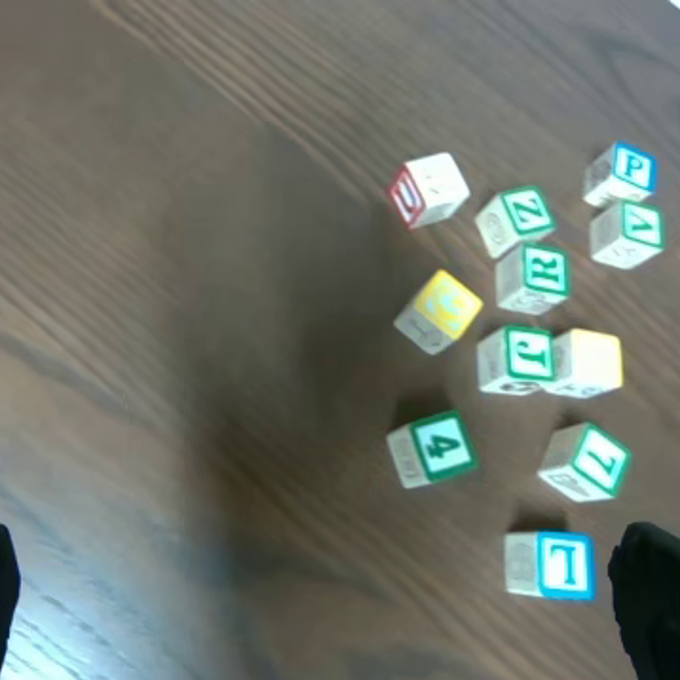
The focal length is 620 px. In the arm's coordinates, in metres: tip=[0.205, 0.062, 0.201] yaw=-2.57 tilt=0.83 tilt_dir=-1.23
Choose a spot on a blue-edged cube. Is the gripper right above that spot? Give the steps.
Blue-edged cube: at (620, 173)
Spot straight below the gripper: (193, 560)
Error right in the image: about 0.249 m
Error up in the image: about 0.236 m
Image right, in the arm's axes = (cos(yaw), sin(yaw)) = (cos(-2.57), sin(-2.57)) = (-0.841, -0.541)
Image up, in the arm's axes = (-sin(yaw), cos(yaw)) = (0.541, -0.841)
Move = error right * image right + error up * image up = 0.249 * (-0.841, -0.541) + 0.236 * (0.541, -0.841) = (-0.082, -0.333) m
New position = tip + move = (0.205, 0.062) + (-0.082, -0.333) = (0.123, -0.271) m
Length of the move = sqrt((-0.082)^2 + (-0.333)^2) = 0.343 m
Lined up (within 0.02 m)? 0.343 >= 0.02, so no
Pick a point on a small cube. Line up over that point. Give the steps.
Small cube: at (430, 443)
Spot straight below the gripper: (193, 560)
Error right in the image: about 0.109 m
Error up in the image: about 0.056 m
Image right, in the arm's axes = (cos(yaw), sin(yaw)) = (cos(-2.57), sin(-2.57)) = (-0.841, -0.541)
Image up, in the arm's axes = (-sin(yaw), cos(yaw)) = (0.541, -0.841)
Move = error right * image right + error up * image up = 0.109 * (-0.841, -0.541) + 0.056 * (0.541, -0.841) = (-0.061, -0.106) m
New position = tip + move = (0.205, 0.062) + (-0.061, -0.106) = (0.144, -0.044) m
Length of the move = sqrt((-0.061)^2 + (-0.106)^2) = 0.122 m
Lined up before the move (within 0.02 m)? 0.122 >= 0.02, so no
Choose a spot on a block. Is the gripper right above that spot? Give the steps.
Block: at (430, 190)
Spot straight below the gripper: (193, 560)
Error right in the image: about 0.115 m
Error up in the image: about 0.199 m
Image right, in the arm's axes = (cos(yaw), sin(yaw)) = (cos(-2.57), sin(-2.57)) = (-0.841, -0.541)
Image up, in the arm's axes = (-sin(yaw), cos(yaw)) = (0.541, -0.841)
Move = error right * image right + error up * image up = 0.115 * (-0.841, -0.541) + 0.199 * (0.541, -0.841) = (0.011, -0.230) m
New position = tip + move = (0.205, 0.062) + (0.011, -0.230) = (0.216, -0.168) m
Length of the move = sqrt(0.011^2 + (-0.230)^2) = 0.230 m
Lined up (within 0.02 m)? 0.230 >= 0.02, so no
